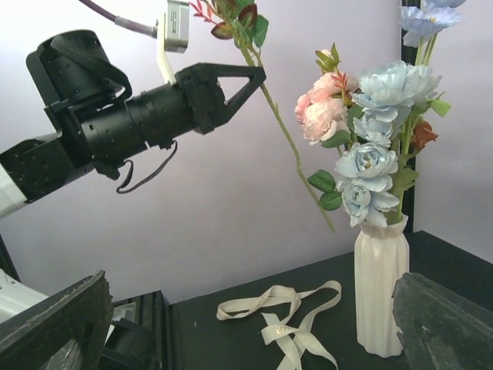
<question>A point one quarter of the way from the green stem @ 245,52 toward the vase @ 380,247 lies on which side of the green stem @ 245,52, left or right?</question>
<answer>Right.</answer>
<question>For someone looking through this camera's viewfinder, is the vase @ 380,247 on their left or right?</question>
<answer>Right.</answer>
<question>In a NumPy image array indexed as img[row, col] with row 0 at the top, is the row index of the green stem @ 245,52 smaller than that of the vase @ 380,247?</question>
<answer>Yes.</answer>
